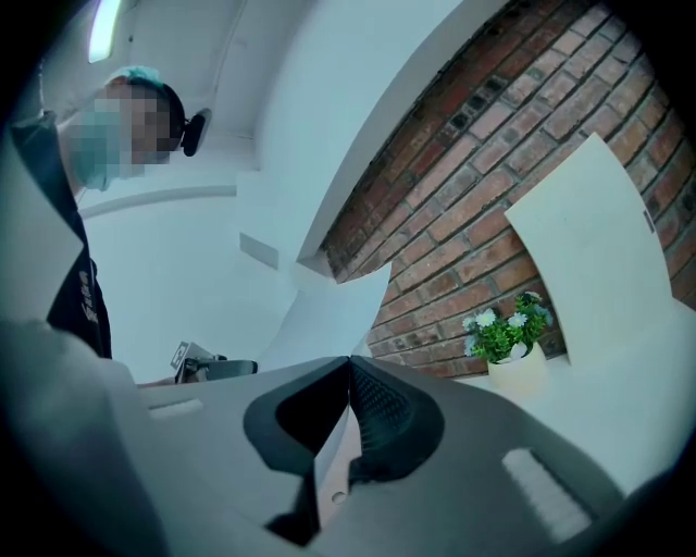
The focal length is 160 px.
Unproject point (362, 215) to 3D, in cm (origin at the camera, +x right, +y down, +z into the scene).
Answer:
(4.1, -21.8, 56.5)

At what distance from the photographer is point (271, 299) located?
738 mm

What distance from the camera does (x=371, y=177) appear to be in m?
0.499

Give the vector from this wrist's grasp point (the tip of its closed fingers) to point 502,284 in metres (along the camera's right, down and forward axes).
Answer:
(0.332, -0.037, 0.172)

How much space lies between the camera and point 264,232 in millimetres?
738

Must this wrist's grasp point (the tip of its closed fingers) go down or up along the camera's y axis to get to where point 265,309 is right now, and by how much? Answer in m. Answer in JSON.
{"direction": "down", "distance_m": 0.098}

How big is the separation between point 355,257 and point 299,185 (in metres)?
0.356

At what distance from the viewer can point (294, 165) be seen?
583 mm

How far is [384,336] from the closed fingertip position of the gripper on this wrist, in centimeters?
52.7

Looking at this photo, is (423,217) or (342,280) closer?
(423,217)

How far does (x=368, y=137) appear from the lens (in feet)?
1.138

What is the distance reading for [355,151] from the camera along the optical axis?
1.227 ft

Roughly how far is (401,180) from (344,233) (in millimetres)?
315

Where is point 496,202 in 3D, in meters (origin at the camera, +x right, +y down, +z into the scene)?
(0.303, -0.155, 0.260)

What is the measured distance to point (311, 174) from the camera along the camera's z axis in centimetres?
50.1

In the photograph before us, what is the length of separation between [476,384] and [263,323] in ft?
2.596

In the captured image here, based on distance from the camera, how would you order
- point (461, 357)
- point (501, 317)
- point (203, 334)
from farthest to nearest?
1. point (203, 334)
2. point (461, 357)
3. point (501, 317)

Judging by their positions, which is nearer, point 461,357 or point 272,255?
point 461,357

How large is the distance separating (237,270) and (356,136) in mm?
758

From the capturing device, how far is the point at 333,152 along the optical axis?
0.401 metres

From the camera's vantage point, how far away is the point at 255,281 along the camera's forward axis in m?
0.740

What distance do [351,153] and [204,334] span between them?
0.831 meters

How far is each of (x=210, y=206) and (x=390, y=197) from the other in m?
1.062

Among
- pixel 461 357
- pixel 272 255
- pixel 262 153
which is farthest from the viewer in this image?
pixel 262 153

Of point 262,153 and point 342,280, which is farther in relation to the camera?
point 262,153

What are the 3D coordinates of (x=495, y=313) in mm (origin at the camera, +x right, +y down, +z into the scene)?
(325, 83, 297)

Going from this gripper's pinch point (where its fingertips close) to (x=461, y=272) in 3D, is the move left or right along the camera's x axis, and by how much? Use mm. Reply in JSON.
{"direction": "right", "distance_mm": 270}
